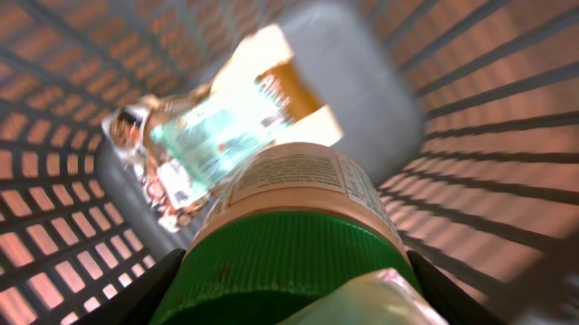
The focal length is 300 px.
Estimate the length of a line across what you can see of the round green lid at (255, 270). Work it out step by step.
True size ≈ 5.5 cm
Edges: (167, 290), (387, 241)
Size in the image = sqrt((387 - 167)^2 + (290 - 241)^2) = 225 px
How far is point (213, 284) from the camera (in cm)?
6.2
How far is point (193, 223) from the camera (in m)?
0.343
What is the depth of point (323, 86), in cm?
35.9
